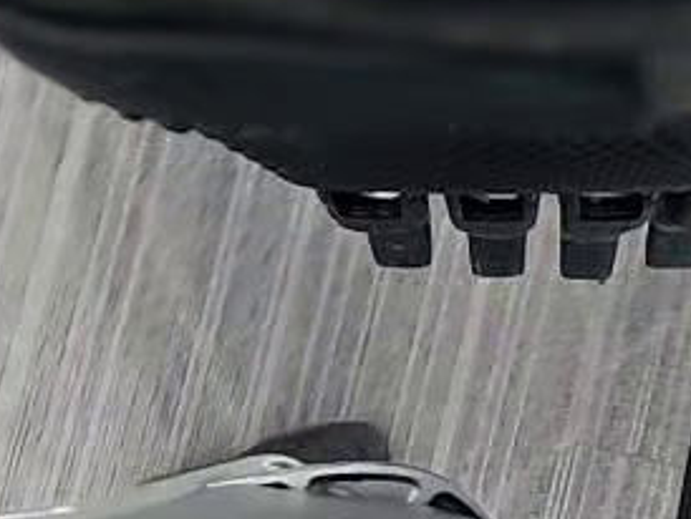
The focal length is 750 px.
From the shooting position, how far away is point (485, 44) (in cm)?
5.5

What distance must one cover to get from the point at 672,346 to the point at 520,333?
15.6 centimetres

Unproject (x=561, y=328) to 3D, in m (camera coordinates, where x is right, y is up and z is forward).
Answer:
(0.195, -0.059, 0.672)

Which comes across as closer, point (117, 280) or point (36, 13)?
point (36, 13)

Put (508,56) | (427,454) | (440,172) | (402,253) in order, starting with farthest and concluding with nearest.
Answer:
(427,454)
(402,253)
(440,172)
(508,56)

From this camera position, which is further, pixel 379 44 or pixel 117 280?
pixel 117 280

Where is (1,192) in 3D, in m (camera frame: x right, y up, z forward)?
(-0.244, 0.042, 0.649)

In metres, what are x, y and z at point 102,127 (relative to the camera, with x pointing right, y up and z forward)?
(-0.178, 0.095, 0.667)

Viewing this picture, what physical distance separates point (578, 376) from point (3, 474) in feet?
1.532

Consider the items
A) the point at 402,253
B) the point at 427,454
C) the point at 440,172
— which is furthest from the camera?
the point at 427,454

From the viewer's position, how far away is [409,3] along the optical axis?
0.177 ft

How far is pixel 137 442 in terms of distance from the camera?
63.0 cm

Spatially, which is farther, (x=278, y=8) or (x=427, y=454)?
(x=427, y=454)

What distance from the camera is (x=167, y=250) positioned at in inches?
25.84

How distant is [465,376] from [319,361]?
0.126 meters

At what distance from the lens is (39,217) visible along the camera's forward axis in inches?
25.58

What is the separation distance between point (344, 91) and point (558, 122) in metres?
0.018

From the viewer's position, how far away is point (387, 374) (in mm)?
651

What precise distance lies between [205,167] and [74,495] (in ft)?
0.904

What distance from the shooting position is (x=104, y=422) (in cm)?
63.1

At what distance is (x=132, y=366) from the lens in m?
0.639

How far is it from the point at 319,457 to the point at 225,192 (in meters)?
0.227

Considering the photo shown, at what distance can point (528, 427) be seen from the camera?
0.654 metres
